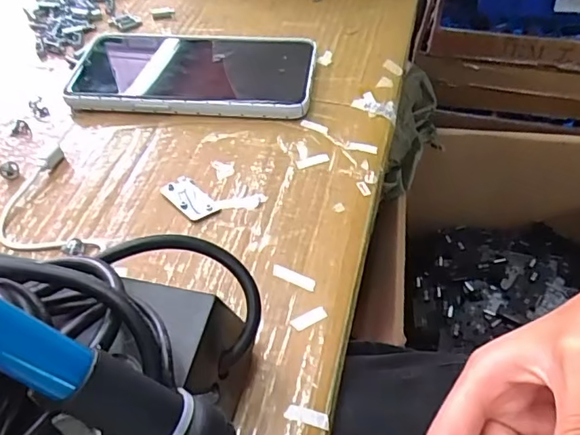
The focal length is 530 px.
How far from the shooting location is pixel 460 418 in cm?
21.6

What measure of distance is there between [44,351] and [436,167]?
2.864ft

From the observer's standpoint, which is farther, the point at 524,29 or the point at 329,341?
the point at 524,29

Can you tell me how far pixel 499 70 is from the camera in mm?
879

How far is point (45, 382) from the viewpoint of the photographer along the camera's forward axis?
0.425 feet

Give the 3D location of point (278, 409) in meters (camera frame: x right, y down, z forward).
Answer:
(-0.005, 0.081, 0.222)

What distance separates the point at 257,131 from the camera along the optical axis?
335 mm

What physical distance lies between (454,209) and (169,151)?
0.790m

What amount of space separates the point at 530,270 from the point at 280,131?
68.4 cm

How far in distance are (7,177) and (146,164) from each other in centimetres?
8.4

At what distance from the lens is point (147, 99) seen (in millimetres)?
342

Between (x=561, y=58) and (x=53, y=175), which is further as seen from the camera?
(x=561, y=58)

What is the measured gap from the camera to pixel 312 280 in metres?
0.262

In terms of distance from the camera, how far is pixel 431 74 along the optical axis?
35.98 inches

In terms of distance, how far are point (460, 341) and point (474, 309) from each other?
73 mm

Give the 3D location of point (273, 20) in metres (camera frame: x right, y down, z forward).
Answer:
(-0.013, -0.155, 0.415)

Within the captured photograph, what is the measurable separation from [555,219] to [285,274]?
91.1 cm

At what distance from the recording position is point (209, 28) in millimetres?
416

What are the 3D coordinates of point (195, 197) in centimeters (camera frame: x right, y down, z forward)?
(-5.3, -1.1, 29.6)

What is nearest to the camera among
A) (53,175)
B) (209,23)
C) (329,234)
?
(329,234)

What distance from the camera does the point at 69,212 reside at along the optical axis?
0.298m

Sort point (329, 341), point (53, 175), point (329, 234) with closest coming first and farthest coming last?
point (329, 341)
point (329, 234)
point (53, 175)

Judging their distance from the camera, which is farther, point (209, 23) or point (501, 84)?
point (501, 84)
